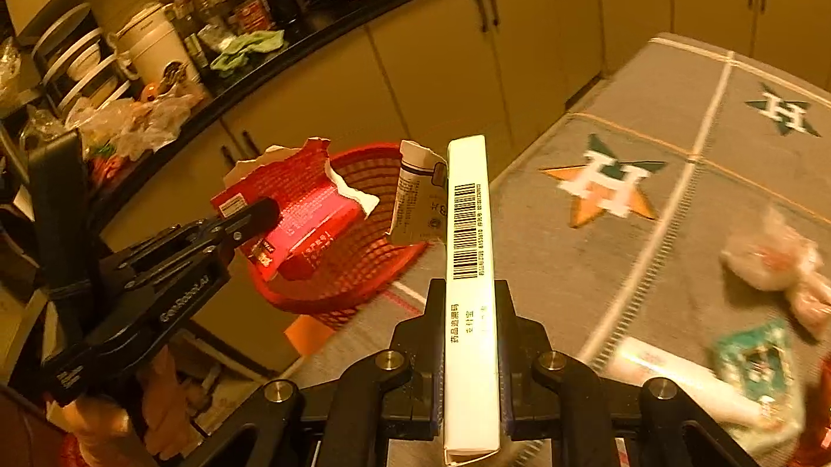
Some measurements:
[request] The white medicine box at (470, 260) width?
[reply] Looks like 13 mm.
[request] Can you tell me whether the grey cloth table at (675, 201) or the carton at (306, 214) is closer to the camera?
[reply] The carton is the nearer one.
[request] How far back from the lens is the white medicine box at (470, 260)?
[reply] About 105 mm from the camera.
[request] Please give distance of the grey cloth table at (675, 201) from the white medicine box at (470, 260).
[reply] That's roughly 222 mm.
